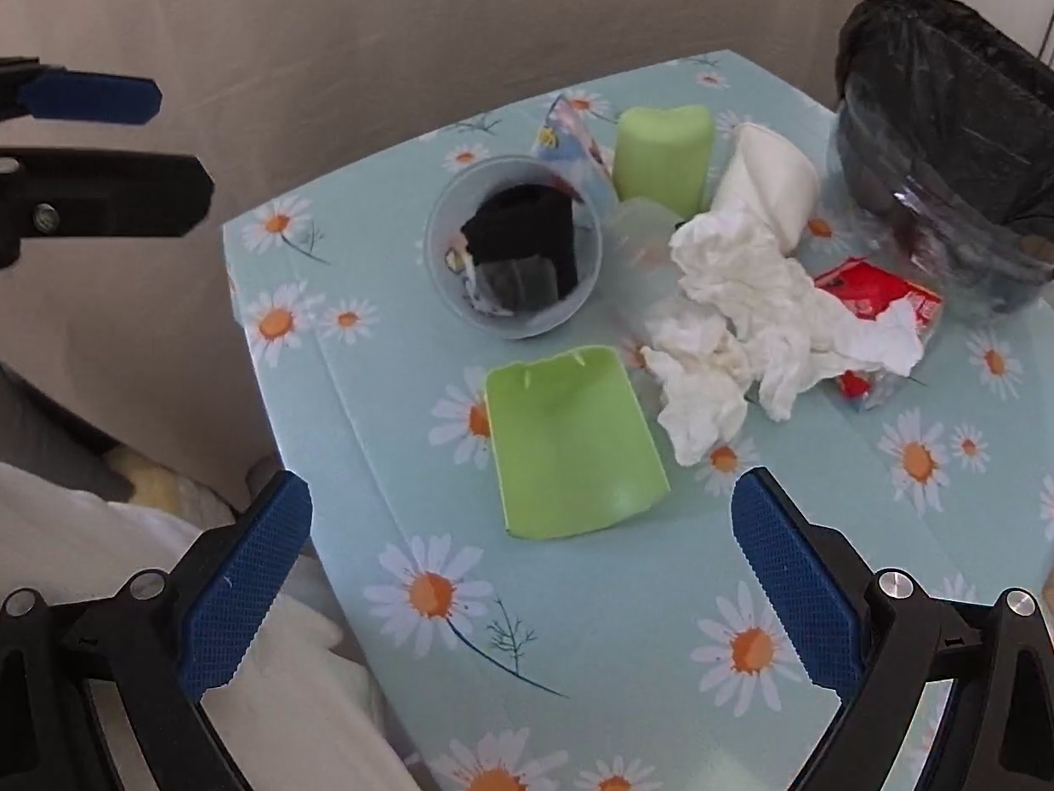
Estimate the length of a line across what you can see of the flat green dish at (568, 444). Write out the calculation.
Physical size ≈ 8.9 cm
Edges: (550, 357), (593, 532)
Size in pixels = √((593 − 550)² + (532 − 357)²) = 180 px
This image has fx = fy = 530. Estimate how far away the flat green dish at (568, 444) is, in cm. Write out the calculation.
Distance = focal length × physical size ÷ size in pixels = 530 × 8.9 ÷ 180 = 26.2 cm
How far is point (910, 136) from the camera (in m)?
0.236
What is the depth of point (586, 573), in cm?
22.8
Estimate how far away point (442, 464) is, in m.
0.266
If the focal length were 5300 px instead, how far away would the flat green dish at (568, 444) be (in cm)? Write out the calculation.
Distance = focal length × physical size ÷ size in pixels = 5300 × 8.9 ÷ 180 = 262.1 cm
